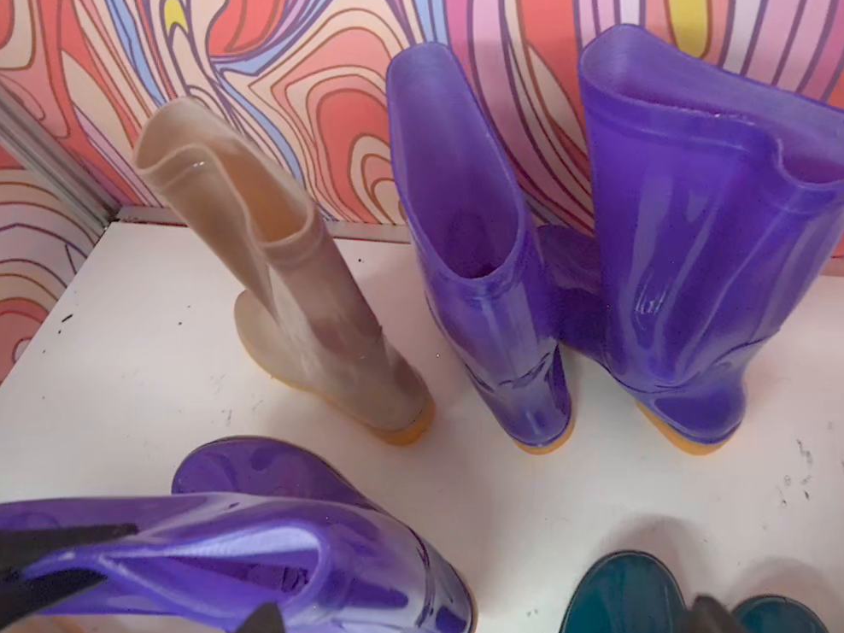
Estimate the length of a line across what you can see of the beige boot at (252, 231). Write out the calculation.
Physical size ≈ 27.5 cm
Opposite edges: (173, 101), (375, 433)
Size in pixels = sqrt((375 - 173)^2 + (433 - 101)^2) = 389 px
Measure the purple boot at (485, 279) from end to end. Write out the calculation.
Physical size ≈ 28.2 cm
Opposite edges: (418, 46), (535, 452)
Size in pixels = sqrt((535 - 418)^2 + (452 - 46)^2) = 423 px
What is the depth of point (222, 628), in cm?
16.7
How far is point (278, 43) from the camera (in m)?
0.519
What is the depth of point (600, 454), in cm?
46.3
